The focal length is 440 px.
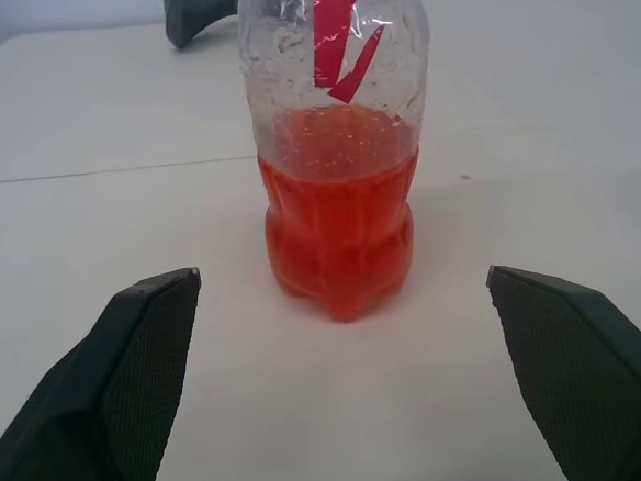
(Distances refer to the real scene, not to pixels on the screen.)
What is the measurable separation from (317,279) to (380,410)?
0.054 meters

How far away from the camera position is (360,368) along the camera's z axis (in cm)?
16.5

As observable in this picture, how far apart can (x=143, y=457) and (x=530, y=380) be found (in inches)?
2.84

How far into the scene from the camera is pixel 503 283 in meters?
0.098

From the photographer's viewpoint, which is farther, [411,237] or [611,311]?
[411,237]

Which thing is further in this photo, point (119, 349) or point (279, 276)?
point (279, 276)

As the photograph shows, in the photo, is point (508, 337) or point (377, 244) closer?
point (508, 337)

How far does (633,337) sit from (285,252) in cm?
12.6

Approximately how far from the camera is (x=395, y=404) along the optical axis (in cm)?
14.8

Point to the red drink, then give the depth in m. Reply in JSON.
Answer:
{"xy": [337, 226], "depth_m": 0.156}

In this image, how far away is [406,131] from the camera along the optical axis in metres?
0.151

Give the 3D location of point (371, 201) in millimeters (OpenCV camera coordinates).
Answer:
(18, -14, 151)

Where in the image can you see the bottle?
(335, 154)

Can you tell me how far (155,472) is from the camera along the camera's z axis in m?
0.072

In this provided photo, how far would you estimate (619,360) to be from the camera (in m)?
0.063

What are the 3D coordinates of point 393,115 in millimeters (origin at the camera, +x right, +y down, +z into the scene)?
(24, -41, 142)

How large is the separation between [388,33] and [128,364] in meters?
0.111

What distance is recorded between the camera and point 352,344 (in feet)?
0.575

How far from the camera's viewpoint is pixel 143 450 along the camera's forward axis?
6.7 cm
